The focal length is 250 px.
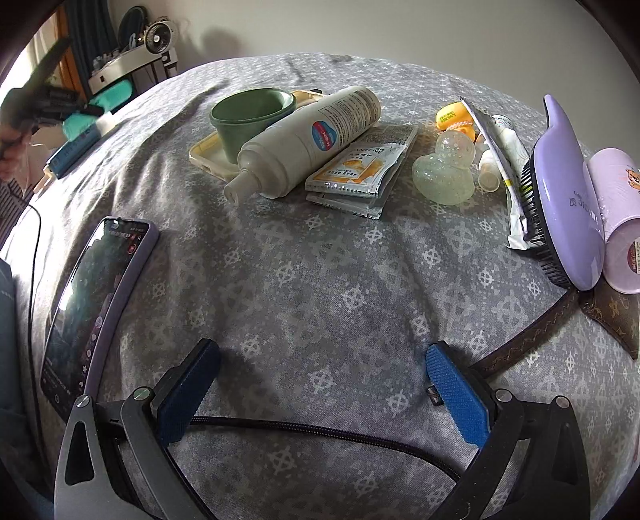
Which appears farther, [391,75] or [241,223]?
[391,75]

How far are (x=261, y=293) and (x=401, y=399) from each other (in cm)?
8.3

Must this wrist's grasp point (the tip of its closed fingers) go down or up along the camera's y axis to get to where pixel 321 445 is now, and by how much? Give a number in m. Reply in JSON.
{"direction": "down", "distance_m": 0.035}

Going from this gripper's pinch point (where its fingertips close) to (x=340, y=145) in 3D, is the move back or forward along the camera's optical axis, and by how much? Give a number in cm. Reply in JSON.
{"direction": "forward", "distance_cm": 3.3}

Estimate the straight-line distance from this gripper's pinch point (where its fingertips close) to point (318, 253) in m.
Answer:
0.04

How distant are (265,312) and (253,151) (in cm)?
8.9

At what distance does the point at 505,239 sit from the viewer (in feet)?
0.43

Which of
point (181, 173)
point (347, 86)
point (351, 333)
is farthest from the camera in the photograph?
point (347, 86)

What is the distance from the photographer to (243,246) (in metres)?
0.14

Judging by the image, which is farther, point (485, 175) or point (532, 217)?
point (485, 175)

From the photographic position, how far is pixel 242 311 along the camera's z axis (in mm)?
116

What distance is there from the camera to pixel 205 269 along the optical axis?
5.07 inches

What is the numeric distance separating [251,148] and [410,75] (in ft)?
1.32

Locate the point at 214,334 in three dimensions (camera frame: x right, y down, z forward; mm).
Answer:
(-52, 32, 110)

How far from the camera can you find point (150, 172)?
0.18 m

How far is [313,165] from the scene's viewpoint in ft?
0.47

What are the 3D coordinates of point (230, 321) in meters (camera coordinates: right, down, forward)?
(-0.044, 0.025, 0.113)

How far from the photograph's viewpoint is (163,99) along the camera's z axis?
33.5 cm

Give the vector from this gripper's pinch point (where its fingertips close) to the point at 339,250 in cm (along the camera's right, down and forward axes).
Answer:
(0.8, -4.7, 0.3)

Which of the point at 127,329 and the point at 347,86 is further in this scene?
the point at 347,86

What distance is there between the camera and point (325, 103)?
0.15 m

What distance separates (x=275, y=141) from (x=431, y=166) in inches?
3.85

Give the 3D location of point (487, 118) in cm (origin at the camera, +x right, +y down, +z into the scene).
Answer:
(13.3, -12.1, 13.7)

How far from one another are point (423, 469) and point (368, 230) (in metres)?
0.13

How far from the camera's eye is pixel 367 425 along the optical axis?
3.42 inches

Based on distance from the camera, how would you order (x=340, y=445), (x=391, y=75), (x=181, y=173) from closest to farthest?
1. (x=340, y=445)
2. (x=181, y=173)
3. (x=391, y=75)

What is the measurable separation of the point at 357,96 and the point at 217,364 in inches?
8.39
